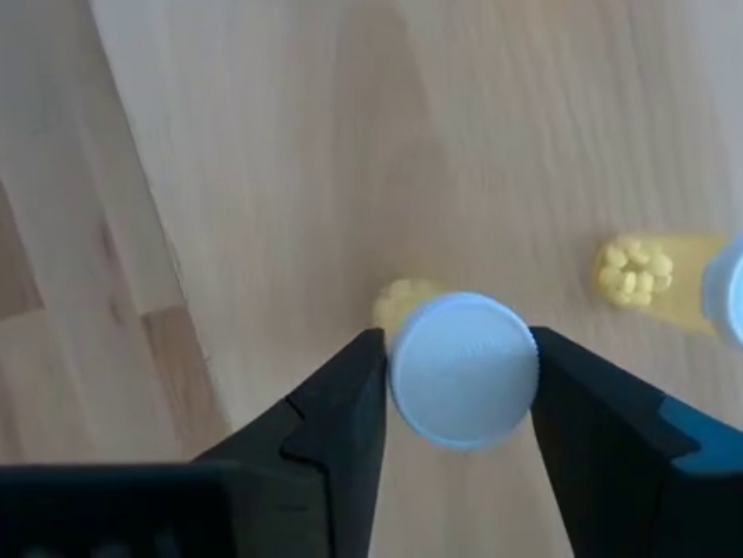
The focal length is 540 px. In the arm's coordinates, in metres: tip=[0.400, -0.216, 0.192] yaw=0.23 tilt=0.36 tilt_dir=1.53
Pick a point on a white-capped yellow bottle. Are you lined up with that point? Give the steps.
White-capped yellow bottle: at (463, 370)
Spot straight below the gripper: (464, 349)
Offset right in the image ≈ -0.003 m
Offset up in the image ≈ 0.000 m
Image right, in the arm's axes = (cos(yaw), sin(yaw)) = (cos(0.23), sin(0.23)) = (0.974, 0.228)
Image up, in the arm's axes = (-sin(yaw), cos(yaw)) = (-0.228, 0.974)
Move = offset right × image right + offset up × image up = -0.003 × (0.974, 0.228) + 0.000 × (-0.228, 0.974) = (-0.003, -0.001) m
Goal = tip + move = (0.400, -0.216) + (-0.003, -0.001) = (0.397, -0.217) m
Length of the move = √((-0.003)² + (-0.001)²) = 0.003 m
Lined up (within 0.02 m)? 0.003 < 0.02, so yes
